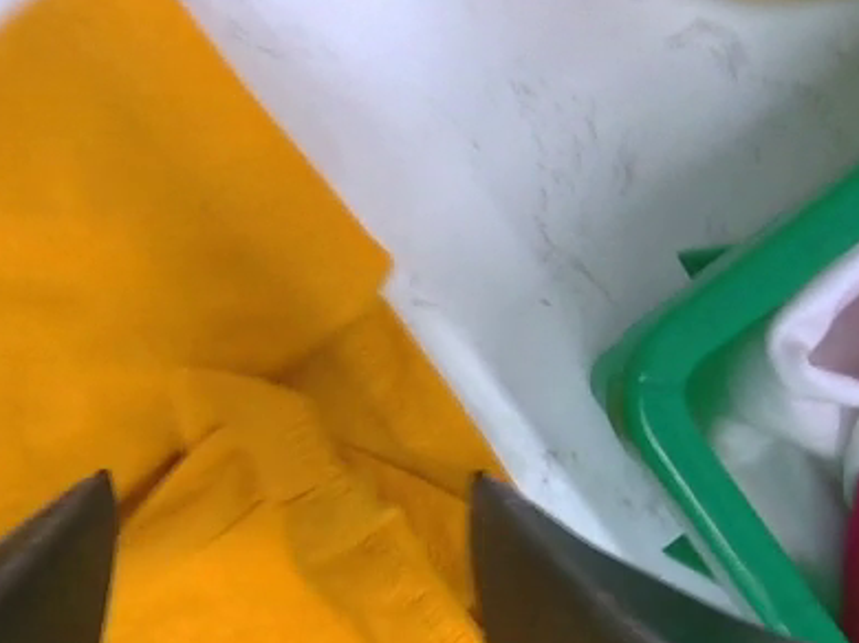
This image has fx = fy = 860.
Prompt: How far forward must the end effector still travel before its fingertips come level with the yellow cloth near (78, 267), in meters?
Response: 0.079

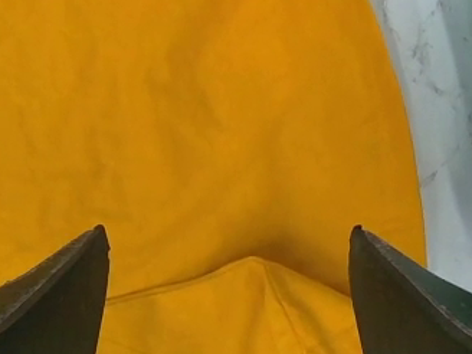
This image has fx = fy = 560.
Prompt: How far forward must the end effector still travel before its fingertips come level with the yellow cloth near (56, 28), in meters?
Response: 0.182

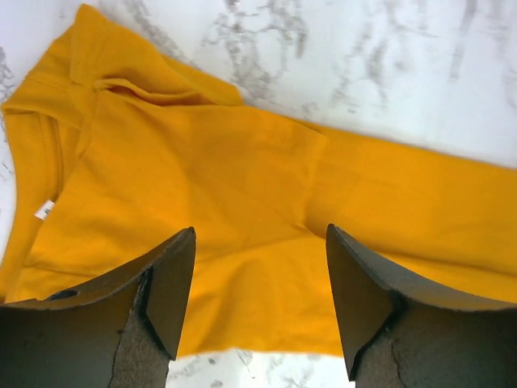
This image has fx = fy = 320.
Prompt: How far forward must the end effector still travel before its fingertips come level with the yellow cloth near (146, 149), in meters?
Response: 0.088

